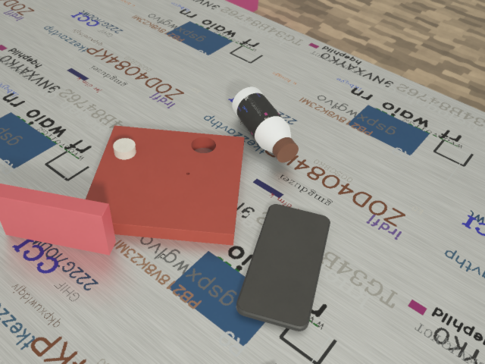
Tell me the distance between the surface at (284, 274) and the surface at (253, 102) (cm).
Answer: 24.6
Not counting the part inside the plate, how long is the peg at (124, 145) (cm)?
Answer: 1.2
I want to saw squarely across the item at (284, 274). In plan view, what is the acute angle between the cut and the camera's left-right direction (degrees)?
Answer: 13
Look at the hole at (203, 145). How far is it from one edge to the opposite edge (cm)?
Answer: 3.1
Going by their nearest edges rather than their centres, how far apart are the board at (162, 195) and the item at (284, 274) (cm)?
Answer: 2.4
